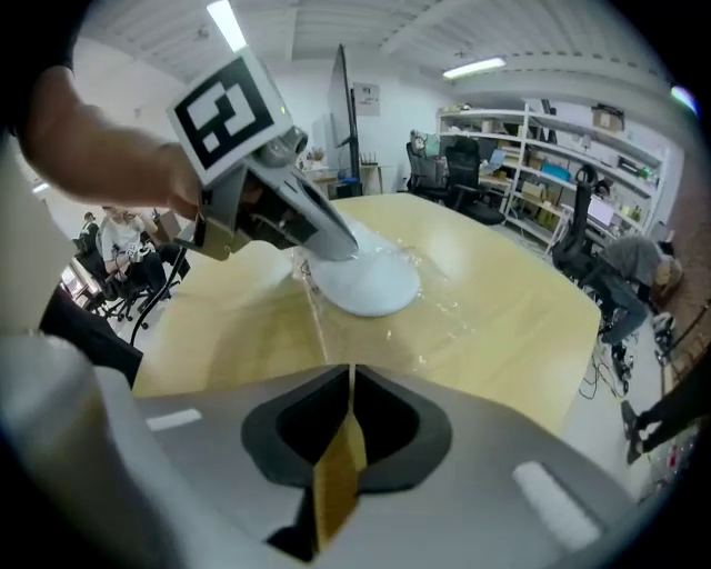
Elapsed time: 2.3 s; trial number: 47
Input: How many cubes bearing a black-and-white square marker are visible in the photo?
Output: There is one such cube visible.
Input: What distance separates the spot at pixel x=454, y=221 from the camera in centimetres? A rough figure will do. Number only.
Output: 33
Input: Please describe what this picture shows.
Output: A wide-angle view from a gripper shows a light wooden table with a white object and clear plastic on it, a hand-held device with a marker cube reaching toward them, and a workshop with shelves, office chairs and people in the background.
Input: I want to know how far the spot at x=444, y=306 is from the camera. [centimetres] A rough figure will do. Number only.
Output: 16
Input: How far is the spot at pixel x=472, y=335 from me, looking through this camera in centimetres? A rough figure will do. Number only.
Output: 13
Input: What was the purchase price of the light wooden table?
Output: The photo cannot tell.
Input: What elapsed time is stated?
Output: The stated elapsed time is 2.3 s.
Input: From where the camera is, is the spot at pixel x=469, y=249 the more distant one compared to the spot at pixel x=307, y=221? True or false?
Output: true
